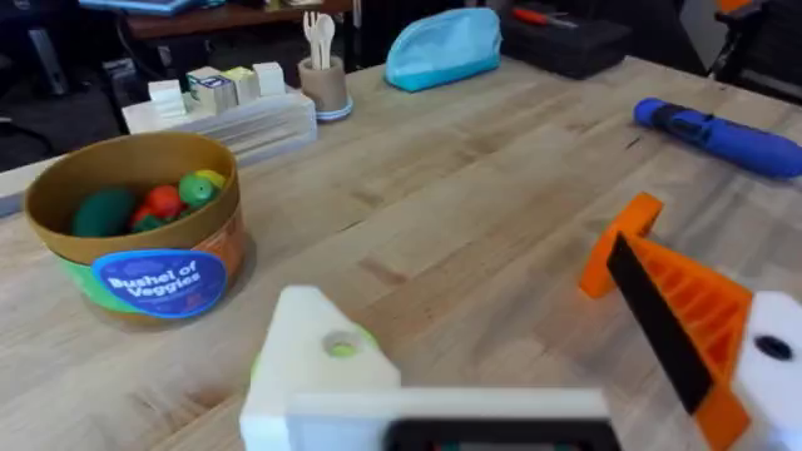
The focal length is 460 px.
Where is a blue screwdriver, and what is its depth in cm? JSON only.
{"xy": [765, 152], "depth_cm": 53.7}
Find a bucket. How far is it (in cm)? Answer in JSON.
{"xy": [157, 273], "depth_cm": 30.2}
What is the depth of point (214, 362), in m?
0.325
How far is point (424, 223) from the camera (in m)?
0.456
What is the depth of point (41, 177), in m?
0.320
